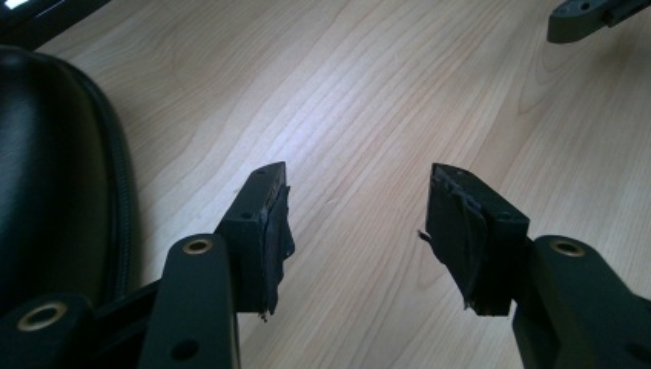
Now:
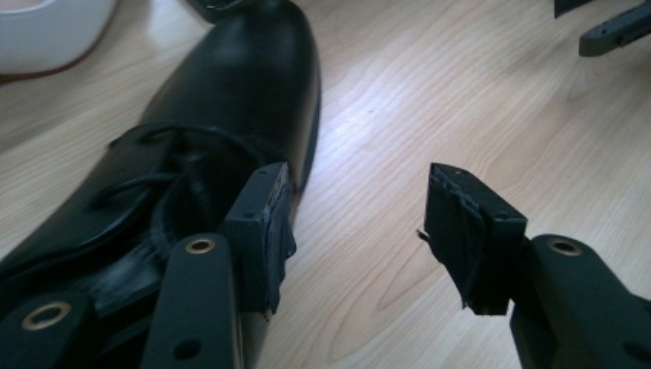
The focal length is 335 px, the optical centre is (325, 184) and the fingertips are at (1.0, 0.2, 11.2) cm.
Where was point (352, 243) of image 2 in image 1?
out of view
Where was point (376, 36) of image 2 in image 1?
[240, 65]
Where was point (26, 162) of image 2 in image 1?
out of view
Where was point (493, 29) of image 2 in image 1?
[409, 28]
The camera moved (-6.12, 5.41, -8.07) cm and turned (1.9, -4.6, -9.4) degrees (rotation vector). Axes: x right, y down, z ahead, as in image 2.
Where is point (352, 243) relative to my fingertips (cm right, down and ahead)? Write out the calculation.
Same point in image 1: out of view, so can't triangulate
Estimated depth ~ 20.3 cm
Right of the camera = (x - centre x) * depth / focal length = (352 - 325) * 20.3 / 335 = 1.6 cm
Down from the camera = (y - centre y) * depth / focal length = (243 - 184) * 20.3 / 335 = 3.6 cm
Offset = (right, down, depth) - fingertips = (1.6, 3.6, 20.3) - (1.0, 0.2, 11.2) = (0.6, 3.4, 9.1) cm
Between the fingers? no
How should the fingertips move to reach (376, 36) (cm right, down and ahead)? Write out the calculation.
Same point in image 1: (240, 65)
Lens distortion: small
Without the rotation = (240, 65) rotated by (-1.9, 4.6, 9.4) degrees = (288, 69)
Shift in x = 288 - 376 = -88 px
Pixels from centre = 288 - 325 = -37 px
Depth = (focal length * move right - pixels from centre * move ahead) / shift = (335 * (-6.12) - (-37) * (-8.07)) / (-88) = (-2050.2 - 298.59) / (-88) = -2348.79 / (-88) = 26.7 cm
Right of the camera = (x - centre x) * depth / focal length = (376 - 325) * 26.7 / 335 = 4.1 cm
Down from the camera = (y - centre y) * depth / focal length = (36 - 184) * 26.7 / 335 = -11.8 cm
Offset = (right, down, depth) - fingertips = (4.1, -11.8, 26.7) - (1.0, 0.2, 11.2) = (3.1, -12.0, 15.5) cm
Between the fingers? no
